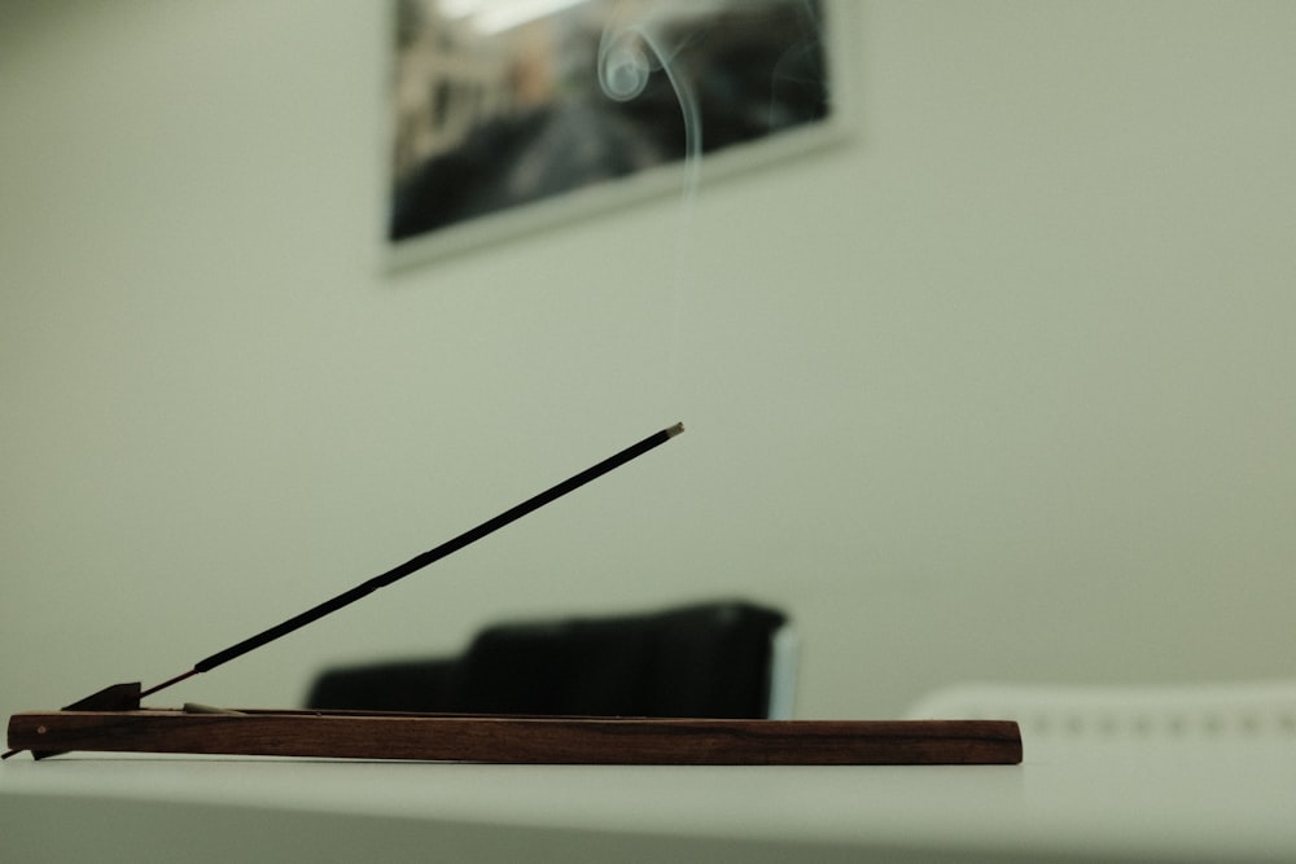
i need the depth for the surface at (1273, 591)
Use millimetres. About 695 mm
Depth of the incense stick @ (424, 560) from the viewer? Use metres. About 0.487 m
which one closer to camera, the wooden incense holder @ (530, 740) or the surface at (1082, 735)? The wooden incense holder @ (530, 740)
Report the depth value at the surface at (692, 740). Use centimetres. About 40.1 cm
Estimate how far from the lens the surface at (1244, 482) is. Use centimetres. About 71.4 cm
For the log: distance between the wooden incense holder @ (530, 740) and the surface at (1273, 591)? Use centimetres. About 39.8 cm
